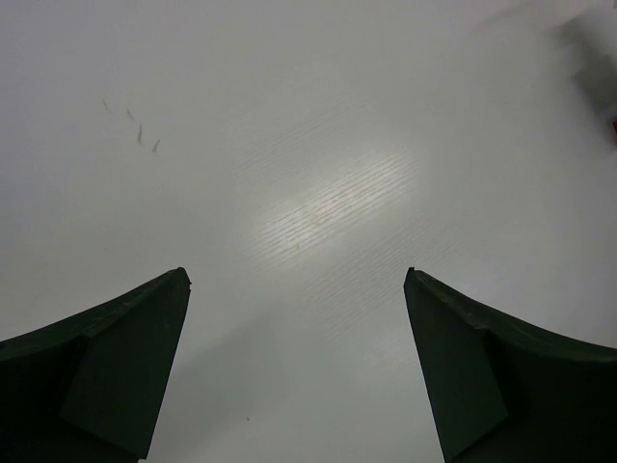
Is it the case that the spot at pixel x=549, y=428 lies farther from the camera than the spot at pixel x=301, y=440? Answer yes or no.

no

I want to know how far the spot at pixel x=301, y=440 is from the spot at pixel x=254, y=66. Roughly is fine.

0.36 metres

Checking: how far is the spot at pixel x=233, y=212 from my camera right now? Roughly is fine.

0.35 metres

depth of the spot at pixel x=254, y=66
Roughly is fine.

0.37 metres

What's the 3D distance the spot at pixel x=549, y=428 to the spot at pixel x=167, y=222? Roughly is fine.

0.33 metres

Which is farther from the spot the photo was taken from, the spot at pixel x=58, y=436 or the spot at pixel x=260, y=19?

the spot at pixel x=260, y=19

I need to know: is the spot at pixel x=167, y=222 over 0.64 metres from the camera? Answer yes or no.

no

Determine the distance from the spot at pixel x=233, y=212 to the spot at pixel x=260, y=19. Roughly is fine.

0.20 metres

